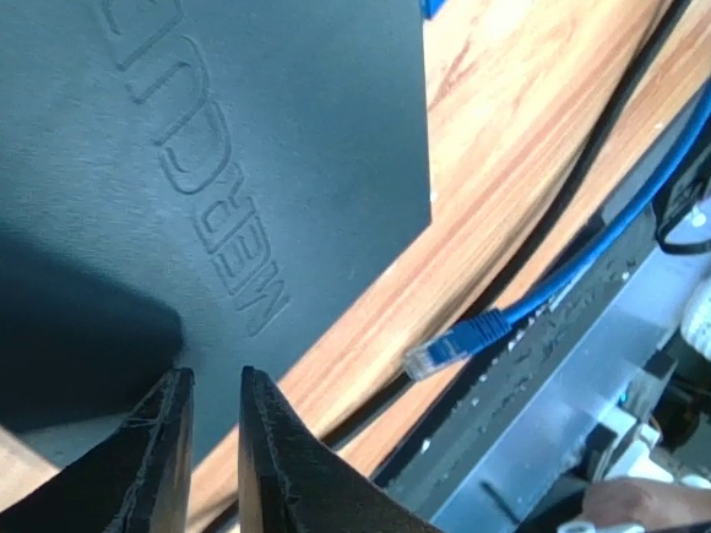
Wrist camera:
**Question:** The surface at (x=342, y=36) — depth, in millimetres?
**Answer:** 126 mm, roughly.

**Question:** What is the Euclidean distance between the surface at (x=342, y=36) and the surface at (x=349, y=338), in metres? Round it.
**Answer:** Close to 0.16 m.

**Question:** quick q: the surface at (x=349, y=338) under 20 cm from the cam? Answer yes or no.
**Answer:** No

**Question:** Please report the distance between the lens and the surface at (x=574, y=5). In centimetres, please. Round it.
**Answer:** That's 26 cm.

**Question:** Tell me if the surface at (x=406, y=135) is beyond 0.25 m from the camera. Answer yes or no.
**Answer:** No

